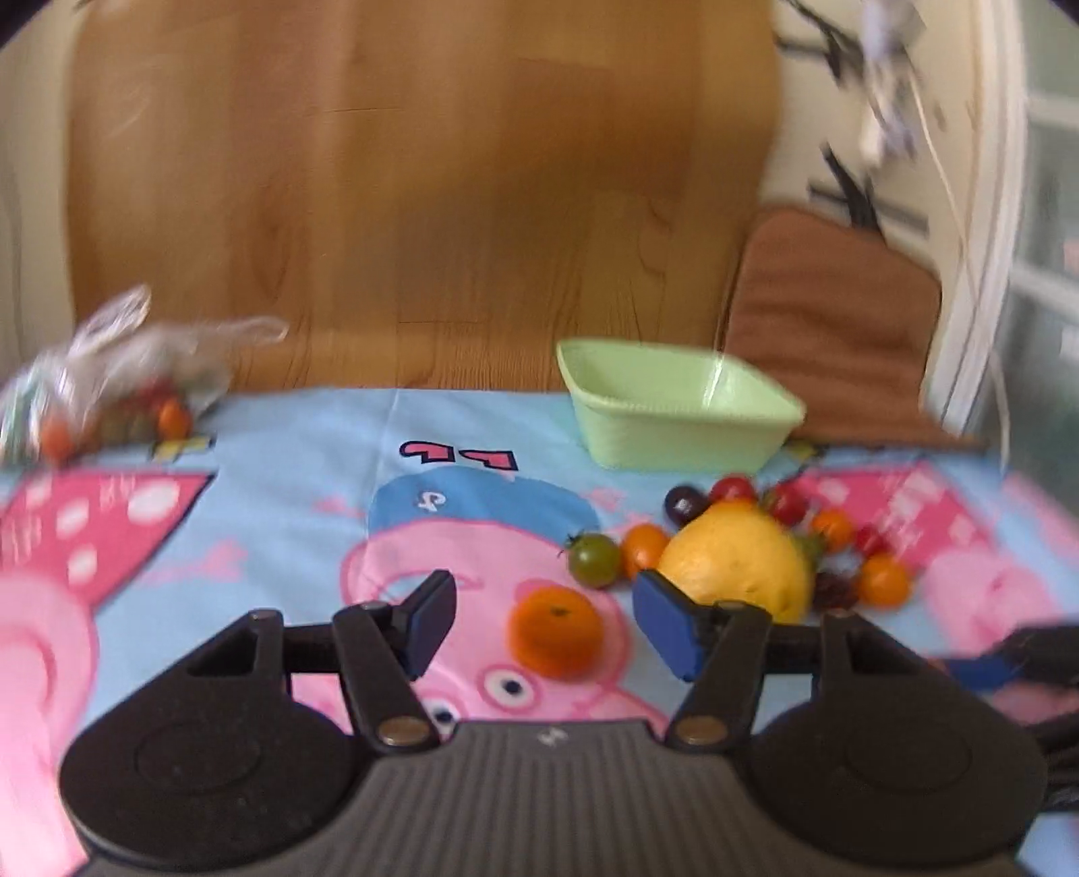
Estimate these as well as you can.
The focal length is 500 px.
Pushing the big yellow fruit near column 732, row 552 rightward: does that bring it nearer the image centre?
Answer: no
To back away from the big yellow fruit near column 732, row 552, should the gripper move toward the left or right side of the image?
Answer: left
